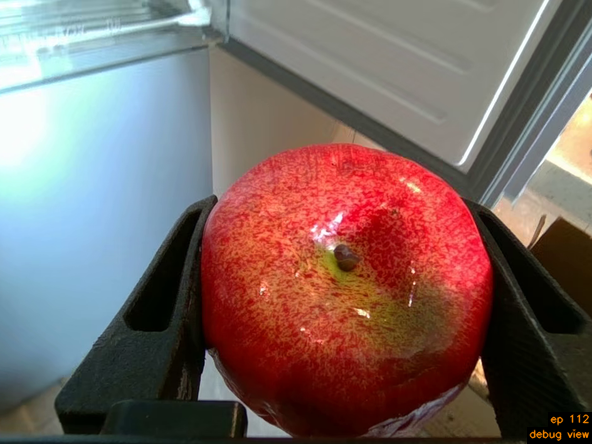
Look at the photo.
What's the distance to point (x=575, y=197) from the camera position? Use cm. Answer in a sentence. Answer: The camera's distance to point (x=575, y=197) comes out to 41.4 centimetres.
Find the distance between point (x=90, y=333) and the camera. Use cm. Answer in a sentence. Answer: From the lens, point (x=90, y=333) is about 95.6 centimetres away.
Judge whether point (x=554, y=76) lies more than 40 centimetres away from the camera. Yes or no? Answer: no
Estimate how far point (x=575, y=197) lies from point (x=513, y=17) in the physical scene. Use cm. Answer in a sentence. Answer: Point (x=575, y=197) lies at a distance from point (x=513, y=17) of about 20.6 centimetres.
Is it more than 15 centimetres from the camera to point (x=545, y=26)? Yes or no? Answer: yes
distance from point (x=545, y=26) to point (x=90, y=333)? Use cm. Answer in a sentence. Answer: Between point (x=545, y=26) and point (x=90, y=333), the distance is 102.5 centimetres.
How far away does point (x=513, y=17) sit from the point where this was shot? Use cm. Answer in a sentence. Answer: In camera coordinates, point (x=513, y=17) has a depth of 31.5 centimetres.
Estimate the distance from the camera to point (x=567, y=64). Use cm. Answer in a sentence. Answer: Judging by eye, point (x=567, y=64) is 30.8 centimetres from the camera.
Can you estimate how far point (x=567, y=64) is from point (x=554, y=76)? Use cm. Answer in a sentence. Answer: The straight-line distance between point (x=554, y=76) and point (x=567, y=64) is 1.1 centimetres.
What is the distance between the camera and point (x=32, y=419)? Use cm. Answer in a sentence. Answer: Along the camera's viewing axis, point (x=32, y=419) is 94.9 centimetres out.
